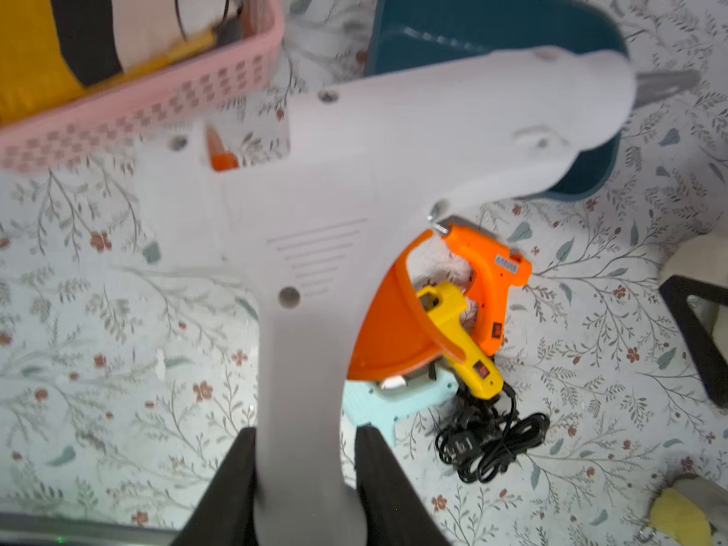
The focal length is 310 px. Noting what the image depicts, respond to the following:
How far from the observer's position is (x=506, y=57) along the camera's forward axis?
0.093 metres

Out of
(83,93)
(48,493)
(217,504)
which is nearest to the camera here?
(217,504)

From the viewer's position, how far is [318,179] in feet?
0.262

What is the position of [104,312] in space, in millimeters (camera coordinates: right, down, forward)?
(-240, 34, 250)

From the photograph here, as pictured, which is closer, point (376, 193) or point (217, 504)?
point (217, 504)

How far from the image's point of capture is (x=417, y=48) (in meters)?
0.317

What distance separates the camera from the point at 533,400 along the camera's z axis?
389 millimetres

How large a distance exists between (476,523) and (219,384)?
329mm

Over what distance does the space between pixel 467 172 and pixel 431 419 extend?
323 mm

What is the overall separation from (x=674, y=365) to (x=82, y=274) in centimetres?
67.0

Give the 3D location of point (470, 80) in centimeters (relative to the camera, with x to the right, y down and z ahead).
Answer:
(2.8, -4.9, 8.8)

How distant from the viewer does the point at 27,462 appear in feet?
0.776

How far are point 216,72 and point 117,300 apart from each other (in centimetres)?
20.7

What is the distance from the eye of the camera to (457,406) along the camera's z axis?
361mm

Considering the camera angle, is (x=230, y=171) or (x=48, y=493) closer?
(x=230, y=171)

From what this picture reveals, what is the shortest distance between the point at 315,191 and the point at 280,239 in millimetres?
15

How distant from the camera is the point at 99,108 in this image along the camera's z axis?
0.179 meters

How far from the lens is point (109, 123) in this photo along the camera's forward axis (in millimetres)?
201

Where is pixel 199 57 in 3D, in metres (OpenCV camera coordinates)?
(-0.115, -0.142, 0.197)

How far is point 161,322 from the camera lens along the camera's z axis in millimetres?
265

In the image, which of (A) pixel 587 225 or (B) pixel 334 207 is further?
(A) pixel 587 225

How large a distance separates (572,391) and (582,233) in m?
0.173

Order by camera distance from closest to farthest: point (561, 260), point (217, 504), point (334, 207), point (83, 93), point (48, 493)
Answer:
point (217, 504)
point (334, 207)
point (83, 93)
point (48, 493)
point (561, 260)
